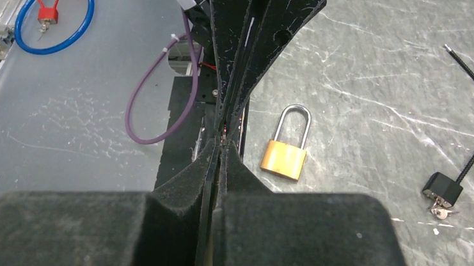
Is the brass padlock @ (x=283, y=159) leftward or rightward of the gripper? -> right
What is the depth gap between the gripper fingertips and the brass padlock @ (x=283, y=159), along the approach direction only, in cm? Leave out the unit. -> 11.9
